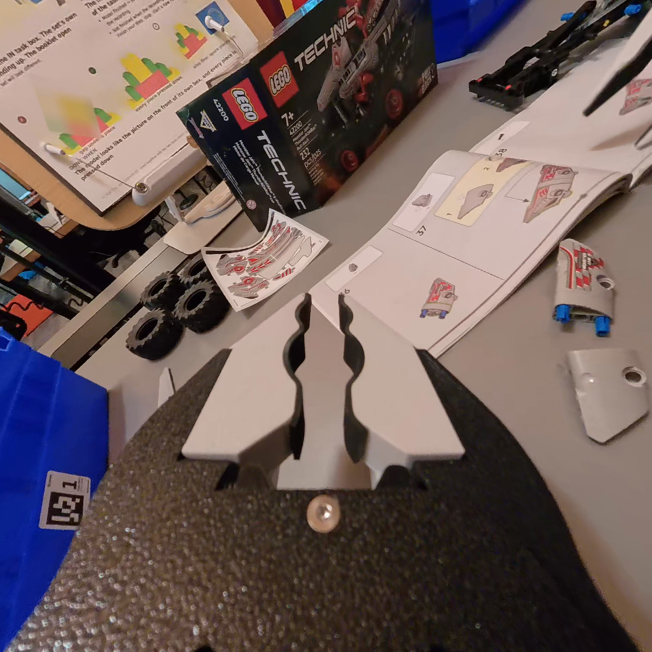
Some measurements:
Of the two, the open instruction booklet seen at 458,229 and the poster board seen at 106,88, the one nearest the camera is the open instruction booklet.
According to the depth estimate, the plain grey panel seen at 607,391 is 11.5 cm from the camera.
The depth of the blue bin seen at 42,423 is 21.0 cm.
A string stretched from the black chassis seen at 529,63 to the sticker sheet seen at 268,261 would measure 33.7 cm.
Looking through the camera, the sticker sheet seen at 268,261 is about 31.0 cm away.
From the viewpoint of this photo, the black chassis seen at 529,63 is 28.0 cm away.
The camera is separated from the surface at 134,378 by 29.3 cm.
